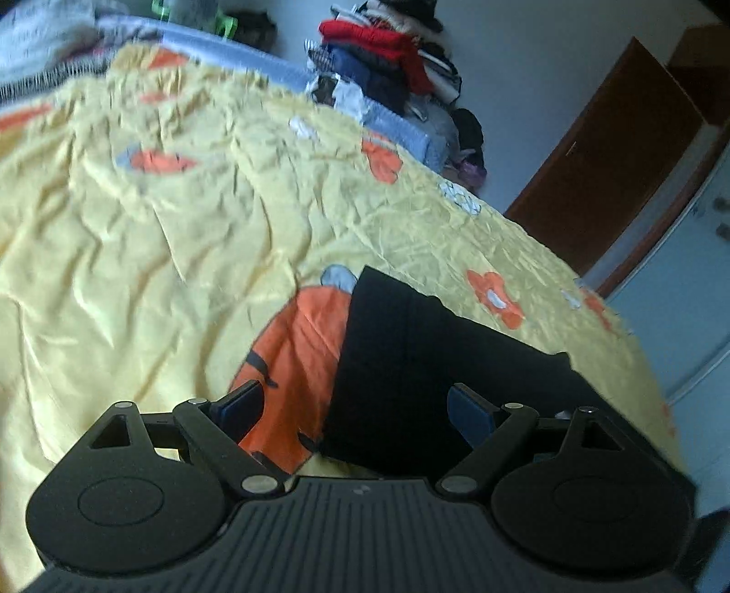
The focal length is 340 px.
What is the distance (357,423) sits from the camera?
0.614ft

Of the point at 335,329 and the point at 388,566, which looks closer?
the point at 388,566

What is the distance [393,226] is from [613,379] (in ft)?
1.472

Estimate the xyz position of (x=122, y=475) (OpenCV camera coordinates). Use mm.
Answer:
(-52, 37, 53)

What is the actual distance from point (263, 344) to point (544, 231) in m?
2.612

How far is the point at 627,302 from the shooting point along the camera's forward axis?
1.224 m

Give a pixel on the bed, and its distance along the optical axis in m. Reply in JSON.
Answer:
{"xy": [137, 256], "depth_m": 0.199}

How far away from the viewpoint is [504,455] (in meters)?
0.069

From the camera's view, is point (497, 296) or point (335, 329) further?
point (497, 296)

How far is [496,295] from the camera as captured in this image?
41.8cm

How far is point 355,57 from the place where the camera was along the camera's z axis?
54.57 inches

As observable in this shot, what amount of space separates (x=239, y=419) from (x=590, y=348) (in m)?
0.560

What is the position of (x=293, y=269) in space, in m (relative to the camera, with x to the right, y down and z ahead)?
(-0.054, -0.029, 0.266)

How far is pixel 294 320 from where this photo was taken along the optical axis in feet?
0.777

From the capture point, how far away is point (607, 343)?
1.747ft

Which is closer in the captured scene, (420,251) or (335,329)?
(335,329)

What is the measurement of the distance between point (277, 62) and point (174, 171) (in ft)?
2.652

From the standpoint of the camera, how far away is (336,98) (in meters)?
0.762

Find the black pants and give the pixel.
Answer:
(411, 365)
